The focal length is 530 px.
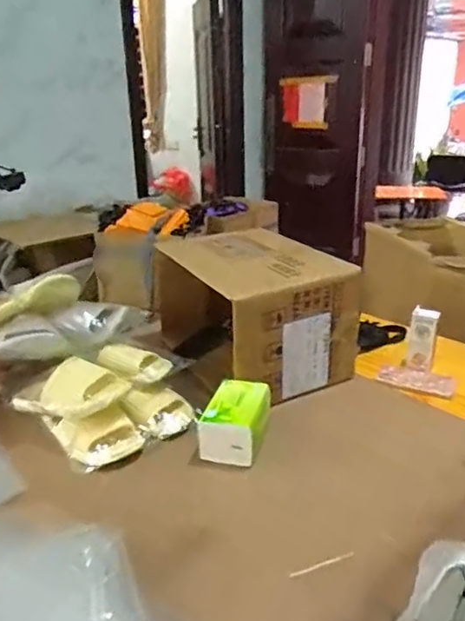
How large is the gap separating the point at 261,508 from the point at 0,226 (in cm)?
189.3

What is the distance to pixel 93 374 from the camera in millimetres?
899

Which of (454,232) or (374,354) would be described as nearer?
(374,354)

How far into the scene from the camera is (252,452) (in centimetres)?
84.6

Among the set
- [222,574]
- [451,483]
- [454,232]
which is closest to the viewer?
[222,574]

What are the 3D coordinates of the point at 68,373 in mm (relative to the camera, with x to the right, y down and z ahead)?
(-275, 107, 900)

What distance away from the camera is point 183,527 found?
2.436ft

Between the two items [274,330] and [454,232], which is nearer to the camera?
[274,330]

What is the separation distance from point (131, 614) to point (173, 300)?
2.417ft

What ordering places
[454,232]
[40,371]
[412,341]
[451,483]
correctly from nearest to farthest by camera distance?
[451,483] → [40,371] → [412,341] → [454,232]

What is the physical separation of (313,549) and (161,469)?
28.0 centimetres

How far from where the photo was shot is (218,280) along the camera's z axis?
122.5 cm

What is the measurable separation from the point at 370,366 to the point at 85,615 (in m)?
0.744

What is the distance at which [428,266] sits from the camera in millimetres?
1822

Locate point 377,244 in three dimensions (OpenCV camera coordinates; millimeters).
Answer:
(530, -240, 1907)

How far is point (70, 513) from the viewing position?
0.779 meters

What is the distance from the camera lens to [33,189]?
2.670 metres

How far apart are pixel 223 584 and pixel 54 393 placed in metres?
0.425

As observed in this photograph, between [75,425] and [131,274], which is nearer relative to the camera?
[75,425]

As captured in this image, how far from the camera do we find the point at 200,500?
78.6 centimetres

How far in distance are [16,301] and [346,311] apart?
1.932 feet

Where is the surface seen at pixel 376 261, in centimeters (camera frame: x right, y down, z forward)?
(52.6, -17.7, 191.4)

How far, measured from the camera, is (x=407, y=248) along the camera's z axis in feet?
6.024
